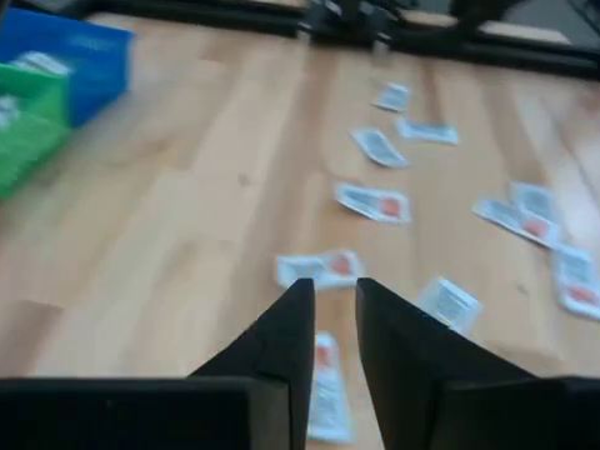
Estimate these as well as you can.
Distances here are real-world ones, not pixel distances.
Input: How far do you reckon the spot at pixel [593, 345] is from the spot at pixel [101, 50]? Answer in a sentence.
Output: They're about 50.8 cm apart.
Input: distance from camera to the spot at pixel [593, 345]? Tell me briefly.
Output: Approximately 26.0 cm.
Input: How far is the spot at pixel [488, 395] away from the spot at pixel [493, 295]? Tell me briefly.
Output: Straight line: 26.5 cm.
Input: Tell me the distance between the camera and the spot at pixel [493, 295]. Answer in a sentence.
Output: Its depth is about 28.3 cm.
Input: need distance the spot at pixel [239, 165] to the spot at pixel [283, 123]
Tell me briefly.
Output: ~8.3 cm
